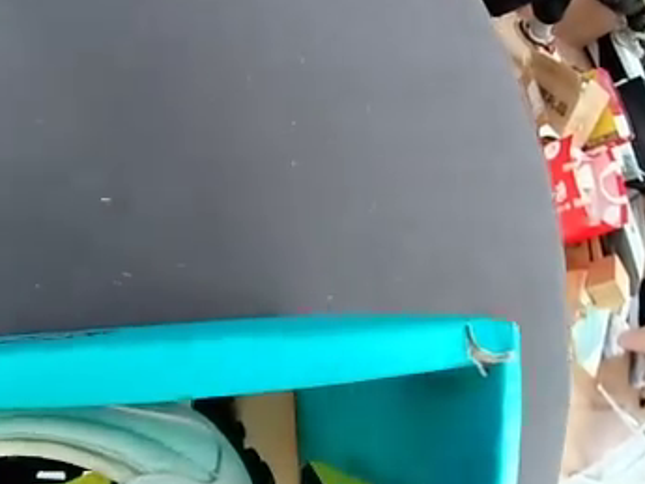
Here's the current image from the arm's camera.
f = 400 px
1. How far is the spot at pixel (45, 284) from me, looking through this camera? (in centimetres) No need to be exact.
16
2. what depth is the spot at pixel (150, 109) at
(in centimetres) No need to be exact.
19
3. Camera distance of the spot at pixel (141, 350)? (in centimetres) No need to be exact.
5
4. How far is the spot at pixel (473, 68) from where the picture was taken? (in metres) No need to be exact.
0.29
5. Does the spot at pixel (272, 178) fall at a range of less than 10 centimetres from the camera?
no
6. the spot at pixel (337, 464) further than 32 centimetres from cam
no
